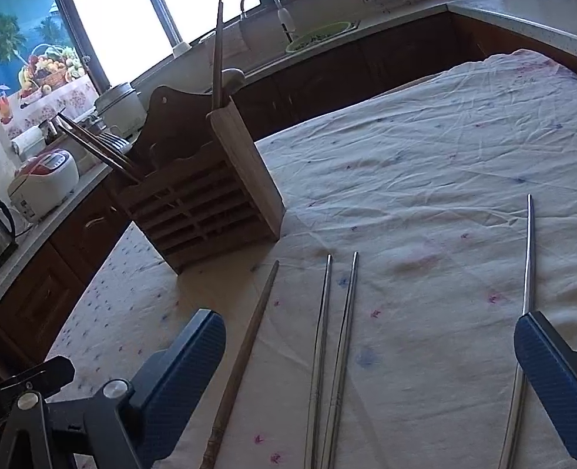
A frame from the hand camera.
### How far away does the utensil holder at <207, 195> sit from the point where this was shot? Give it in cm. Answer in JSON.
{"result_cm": 34.1}

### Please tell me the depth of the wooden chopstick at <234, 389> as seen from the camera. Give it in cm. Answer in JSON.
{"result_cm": 23.4}

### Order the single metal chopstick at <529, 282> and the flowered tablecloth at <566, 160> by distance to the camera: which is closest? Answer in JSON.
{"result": "single metal chopstick"}

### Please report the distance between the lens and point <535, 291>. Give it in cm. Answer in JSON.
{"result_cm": 17.1}

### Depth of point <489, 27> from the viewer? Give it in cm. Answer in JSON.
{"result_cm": 64.9}

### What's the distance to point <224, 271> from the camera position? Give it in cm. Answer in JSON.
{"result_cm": 36.2}

